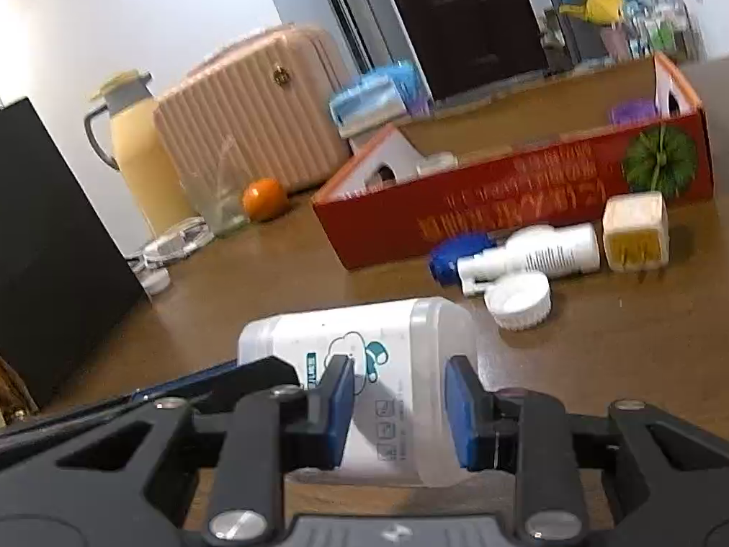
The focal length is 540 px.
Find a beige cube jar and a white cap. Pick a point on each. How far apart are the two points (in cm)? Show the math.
Beige cube jar: at (634, 230), depth ≈ 30.4 cm
White cap: at (517, 298), depth ≈ 31.7 cm
Difference in the image plane ≈ 8.3 cm
Depth difference = 31.7 − 30.4 = 1.3 cm
Total distance = √(difference in the image plane² + depth difference²) = √(8.3² + 1.3²) = 8.4 cm
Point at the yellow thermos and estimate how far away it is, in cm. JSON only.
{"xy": [141, 148], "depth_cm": 83.3}
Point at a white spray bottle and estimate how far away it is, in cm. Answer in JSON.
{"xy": [533, 257], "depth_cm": 34.1}
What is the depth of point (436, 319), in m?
0.140
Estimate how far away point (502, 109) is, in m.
0.591
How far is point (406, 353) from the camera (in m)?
0.138
